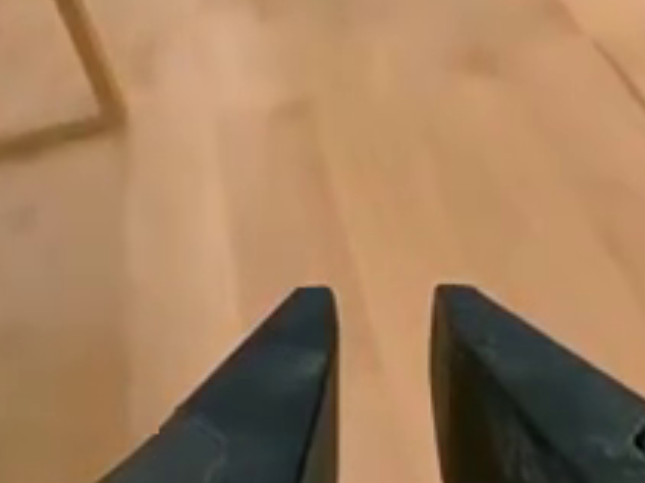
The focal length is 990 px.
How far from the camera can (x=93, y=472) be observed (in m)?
0.362

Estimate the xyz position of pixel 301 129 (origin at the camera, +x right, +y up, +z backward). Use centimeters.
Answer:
(-1.1, 5.6, -48.7)

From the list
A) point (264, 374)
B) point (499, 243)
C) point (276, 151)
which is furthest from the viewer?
point (276, 151)

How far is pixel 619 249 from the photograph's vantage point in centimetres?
39.1

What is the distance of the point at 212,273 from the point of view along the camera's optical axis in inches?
16.74

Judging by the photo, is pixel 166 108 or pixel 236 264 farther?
pixel 166 108

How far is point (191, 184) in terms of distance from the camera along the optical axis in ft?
1.548

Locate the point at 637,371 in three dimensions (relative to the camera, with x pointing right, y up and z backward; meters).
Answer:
(0.109, -0.044, -0.347)

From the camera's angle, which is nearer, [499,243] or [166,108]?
[499,243]

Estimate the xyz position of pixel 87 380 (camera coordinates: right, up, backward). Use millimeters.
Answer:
(-93, -54, -394)

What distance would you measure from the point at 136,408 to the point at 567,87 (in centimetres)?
24.9

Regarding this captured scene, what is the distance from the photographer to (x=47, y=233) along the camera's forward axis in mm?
467

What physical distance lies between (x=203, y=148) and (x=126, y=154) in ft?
0.137

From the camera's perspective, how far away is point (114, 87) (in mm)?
518

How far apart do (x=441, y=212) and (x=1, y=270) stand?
0.664ft

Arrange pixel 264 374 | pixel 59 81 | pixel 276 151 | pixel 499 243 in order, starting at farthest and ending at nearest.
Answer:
pixel 59 81, pixel 276 151, pixel 499 243, pixel 264 374

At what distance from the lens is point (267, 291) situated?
1.354ft

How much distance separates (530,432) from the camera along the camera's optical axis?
77 mm

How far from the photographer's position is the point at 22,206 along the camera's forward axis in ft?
1.599

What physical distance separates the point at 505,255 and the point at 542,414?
1.089ft

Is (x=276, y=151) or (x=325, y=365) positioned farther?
(x=276, y=151)

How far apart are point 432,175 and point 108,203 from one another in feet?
0.509

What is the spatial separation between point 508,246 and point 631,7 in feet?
0.568
